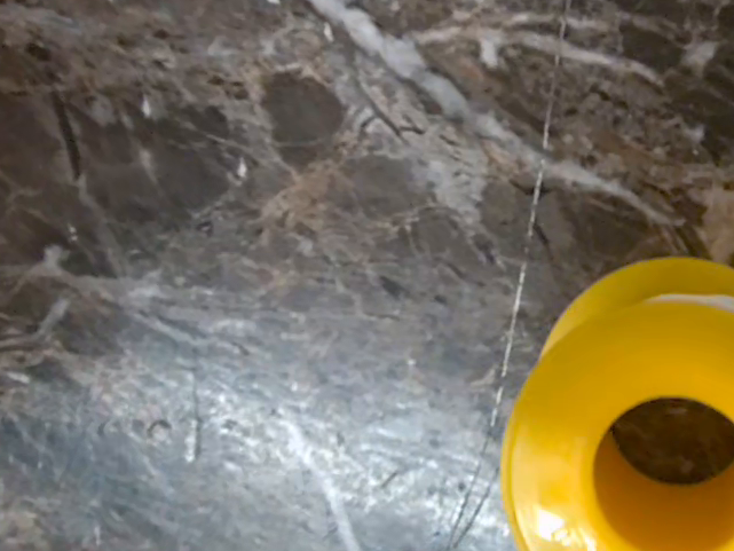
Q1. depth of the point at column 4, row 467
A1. The scene depth at the point at column 4, row 467 is 20.6 centimetres.

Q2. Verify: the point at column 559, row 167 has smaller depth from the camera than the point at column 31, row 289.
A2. yes

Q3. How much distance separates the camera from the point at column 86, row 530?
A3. From where the picture was taken, the point at column 86, row 530 is about 20.2 centimetres away.

